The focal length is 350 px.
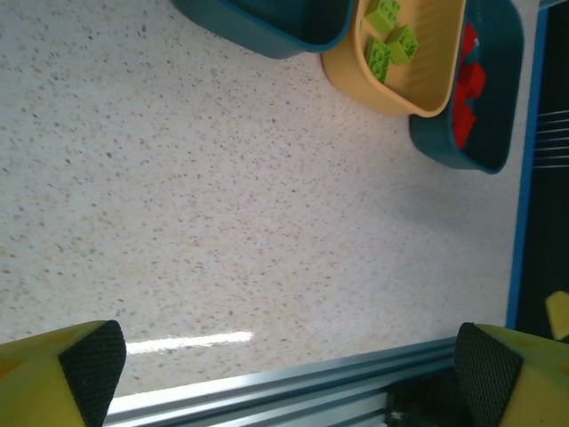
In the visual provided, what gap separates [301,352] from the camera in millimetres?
382

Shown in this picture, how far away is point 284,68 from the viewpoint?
0.350 meters

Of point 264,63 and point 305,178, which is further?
point 305,178

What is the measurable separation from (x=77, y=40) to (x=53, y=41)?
0.015m

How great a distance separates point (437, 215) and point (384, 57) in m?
0.244

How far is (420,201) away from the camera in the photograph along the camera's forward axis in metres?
0.491

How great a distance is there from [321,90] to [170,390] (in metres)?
0.331

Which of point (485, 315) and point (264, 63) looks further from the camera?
point (485, 315)

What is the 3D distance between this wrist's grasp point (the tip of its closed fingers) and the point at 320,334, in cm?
32.3

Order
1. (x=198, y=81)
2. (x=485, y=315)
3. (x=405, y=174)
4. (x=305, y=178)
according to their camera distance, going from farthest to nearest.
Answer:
(x=485, y=315), (x=405, y=174), (x=305, y=178), (x=198, y=81)

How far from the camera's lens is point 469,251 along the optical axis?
0.576 meters

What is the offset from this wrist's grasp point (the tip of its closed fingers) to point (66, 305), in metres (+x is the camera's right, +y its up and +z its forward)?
(-0.162, -0.034, 0.159)

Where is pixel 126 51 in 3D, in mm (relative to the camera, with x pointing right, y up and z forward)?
(-123, 126, 266)

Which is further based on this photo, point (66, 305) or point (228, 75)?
point (228, 75)

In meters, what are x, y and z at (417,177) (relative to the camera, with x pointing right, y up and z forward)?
(0.186, 0.050, 0.483)

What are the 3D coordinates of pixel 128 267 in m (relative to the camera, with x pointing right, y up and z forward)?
(-0.125, -0.043, 0.276)

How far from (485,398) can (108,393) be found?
92 mm

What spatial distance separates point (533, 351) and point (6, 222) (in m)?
0.288

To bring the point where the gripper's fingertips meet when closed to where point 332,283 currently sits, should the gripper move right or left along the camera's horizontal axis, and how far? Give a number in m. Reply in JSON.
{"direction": "right", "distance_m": 0.054}

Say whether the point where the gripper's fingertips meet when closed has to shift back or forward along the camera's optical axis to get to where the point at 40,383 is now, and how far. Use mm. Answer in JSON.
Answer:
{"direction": "back", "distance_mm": 29}

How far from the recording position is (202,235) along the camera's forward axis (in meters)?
0.310

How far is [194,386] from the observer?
1.026ft

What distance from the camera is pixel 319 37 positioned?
323mm

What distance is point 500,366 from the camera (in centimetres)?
7.5

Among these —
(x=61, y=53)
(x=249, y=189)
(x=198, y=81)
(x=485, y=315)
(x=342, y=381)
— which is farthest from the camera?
(x=485, y=315)

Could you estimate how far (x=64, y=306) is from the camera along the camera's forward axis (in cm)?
25.2

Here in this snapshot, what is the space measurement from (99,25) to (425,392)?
58.2 centimetres
